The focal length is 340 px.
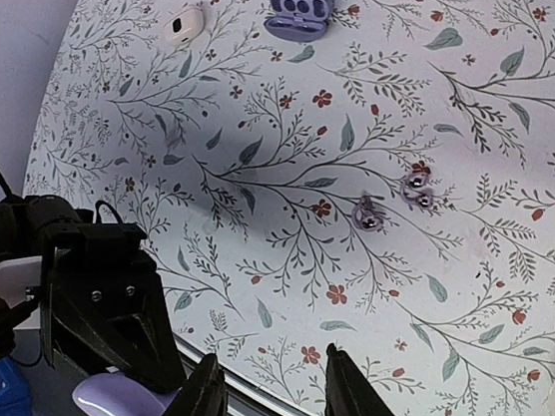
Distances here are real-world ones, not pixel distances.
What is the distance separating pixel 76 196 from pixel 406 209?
1.480 ft

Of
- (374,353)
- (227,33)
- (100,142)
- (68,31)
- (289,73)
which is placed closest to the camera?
(374,353)

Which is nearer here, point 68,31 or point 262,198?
point 262,198

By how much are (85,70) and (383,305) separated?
541 millimetres

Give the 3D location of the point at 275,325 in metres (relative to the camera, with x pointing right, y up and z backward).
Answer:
(-0.002, -0.109, -0.302)

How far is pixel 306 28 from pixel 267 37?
0.051m

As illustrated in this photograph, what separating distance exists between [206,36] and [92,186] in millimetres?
260

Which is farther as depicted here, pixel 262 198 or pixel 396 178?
pixel 262 198

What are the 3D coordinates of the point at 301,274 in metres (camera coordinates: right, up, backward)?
(0.021, -0.058, -0.292)

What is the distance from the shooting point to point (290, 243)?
298 mm

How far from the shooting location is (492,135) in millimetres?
224

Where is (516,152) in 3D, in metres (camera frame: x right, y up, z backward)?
(0.184, 0.041, -0.215)

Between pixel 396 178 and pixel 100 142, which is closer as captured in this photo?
pixel 396 178

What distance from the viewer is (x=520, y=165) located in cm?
21.4

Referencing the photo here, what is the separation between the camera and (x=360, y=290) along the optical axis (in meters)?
0.269

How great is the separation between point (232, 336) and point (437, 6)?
0.366m

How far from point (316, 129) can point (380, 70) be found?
7.6 cm

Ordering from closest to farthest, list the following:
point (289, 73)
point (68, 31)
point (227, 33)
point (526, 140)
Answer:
point (526, 140) → point (289, 73) → point (227, 33) → point (68, 31)

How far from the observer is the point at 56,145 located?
19.31 inches

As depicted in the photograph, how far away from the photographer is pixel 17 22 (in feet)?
1.531

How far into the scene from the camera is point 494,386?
214 millimetres

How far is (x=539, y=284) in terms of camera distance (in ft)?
0.670

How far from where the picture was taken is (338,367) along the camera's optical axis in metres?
0.084
